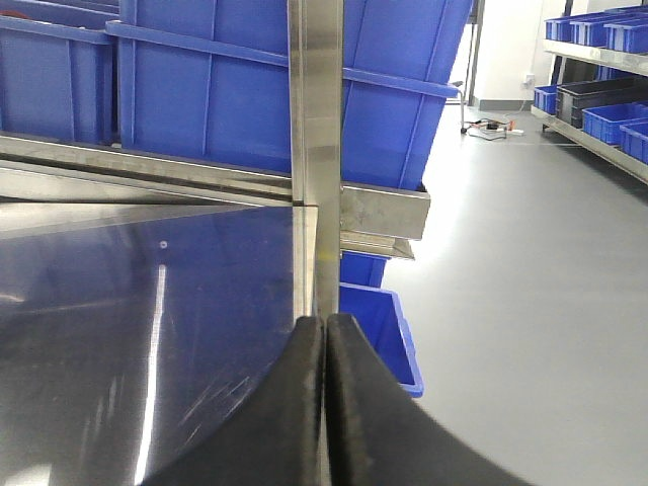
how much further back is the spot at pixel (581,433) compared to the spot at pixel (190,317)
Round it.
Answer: 0.9 m
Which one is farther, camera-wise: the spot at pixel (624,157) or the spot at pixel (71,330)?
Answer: the spot at pixel (624,157)
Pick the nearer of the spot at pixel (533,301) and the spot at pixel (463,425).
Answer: the spot at pixel (463,425)
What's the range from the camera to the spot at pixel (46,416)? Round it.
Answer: 0.3 m
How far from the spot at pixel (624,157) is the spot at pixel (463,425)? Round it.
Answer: 2.4 m
